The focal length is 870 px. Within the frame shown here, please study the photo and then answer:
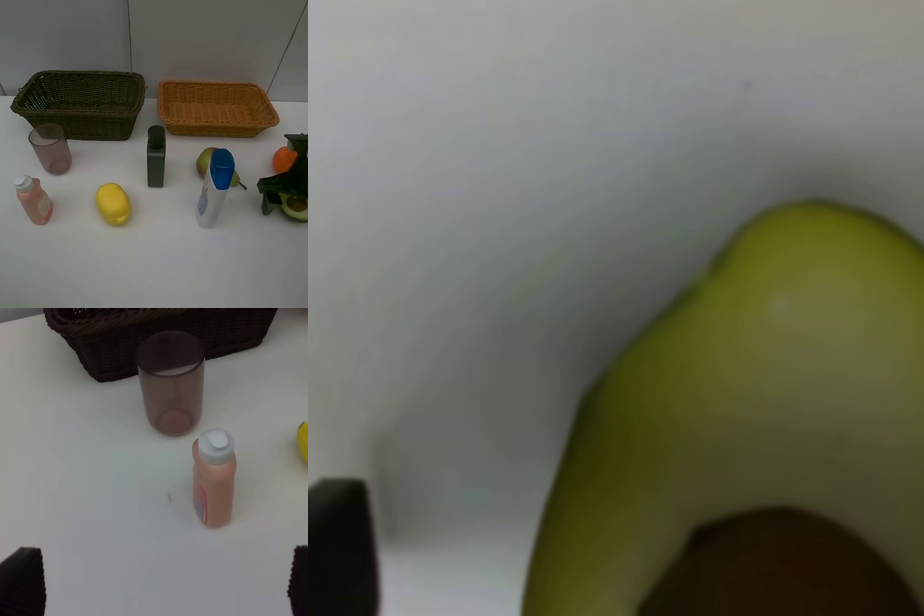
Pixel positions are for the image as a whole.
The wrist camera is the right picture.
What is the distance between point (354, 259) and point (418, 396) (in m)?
0.02

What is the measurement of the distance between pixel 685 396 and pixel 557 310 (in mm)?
34

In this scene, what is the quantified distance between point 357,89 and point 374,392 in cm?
4.2

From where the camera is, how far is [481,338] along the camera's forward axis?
12.5 cm

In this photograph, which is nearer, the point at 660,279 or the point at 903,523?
the point at 903,523

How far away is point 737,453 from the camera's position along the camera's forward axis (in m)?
0.09

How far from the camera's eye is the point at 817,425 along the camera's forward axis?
0.09 m

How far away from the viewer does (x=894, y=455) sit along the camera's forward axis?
0.09 meters

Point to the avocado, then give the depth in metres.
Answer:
[818,383], 0.090 metres

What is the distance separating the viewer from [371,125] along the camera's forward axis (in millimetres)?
115

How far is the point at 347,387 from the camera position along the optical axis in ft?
0.42

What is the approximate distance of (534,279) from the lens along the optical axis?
121 millimetres

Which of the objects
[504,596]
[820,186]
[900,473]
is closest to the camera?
[900,473]

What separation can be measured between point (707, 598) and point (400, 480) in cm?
5.9

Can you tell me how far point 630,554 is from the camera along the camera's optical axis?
98 millimetres

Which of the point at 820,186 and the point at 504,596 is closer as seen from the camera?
the point at 820,186

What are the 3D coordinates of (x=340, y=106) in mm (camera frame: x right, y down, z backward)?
(-35, -26, -114)

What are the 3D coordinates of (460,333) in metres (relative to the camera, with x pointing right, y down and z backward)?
(-0.022, 0.004, -0.124)
